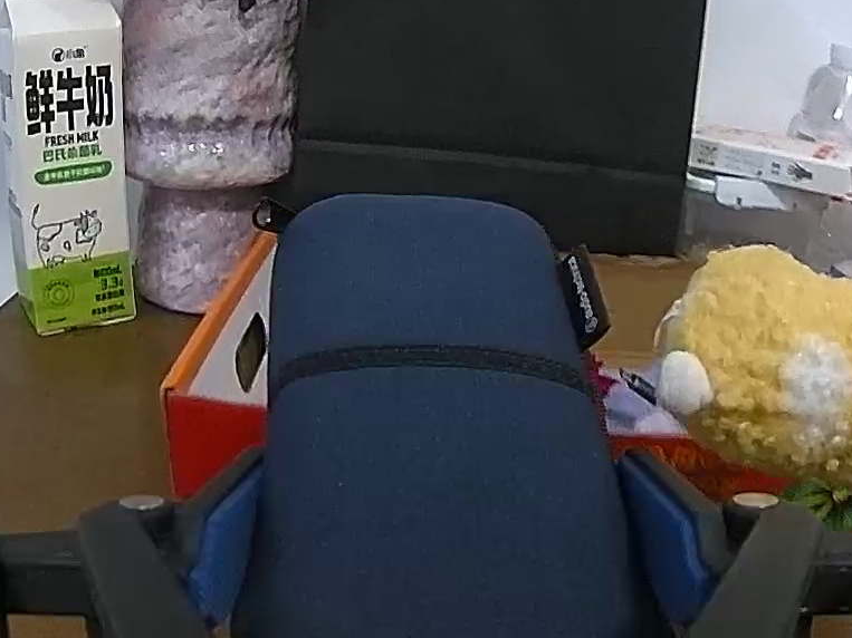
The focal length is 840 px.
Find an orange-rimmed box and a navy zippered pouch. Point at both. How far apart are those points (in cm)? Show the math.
Orange-rimmed box: pixel (214, 363), depth ~ 36.9 cm
Navy zippered pouch: pixel (432, 407), depth ~ 13.7 cm
Offset across the image ~ 10.7 cm
Depth offset = 36.9 - 13.7 = 23.2 cm
Total distance = sqrt(offset across the image**2 + depth offset**2) = sqrt(10.7**2 + 23.2**2) = 25.5 cm
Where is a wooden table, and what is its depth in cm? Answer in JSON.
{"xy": [8, 407], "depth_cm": 41.4}
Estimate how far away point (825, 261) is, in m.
0.604
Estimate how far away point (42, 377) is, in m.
0.450
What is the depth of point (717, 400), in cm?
18.1
